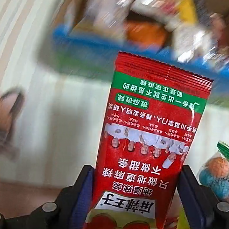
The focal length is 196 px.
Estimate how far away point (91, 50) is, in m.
0.209
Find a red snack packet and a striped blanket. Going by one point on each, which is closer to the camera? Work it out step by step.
Red snack packet: at (149, 153), depth ≈ 10.1 cm
Striped blanket: at (6, 54), depth ≈ 23.4 cm
Compare the depths: 10.1 < 23.4
Closer: red snack packet
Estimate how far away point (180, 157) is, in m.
0.102
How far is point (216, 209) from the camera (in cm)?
7.2
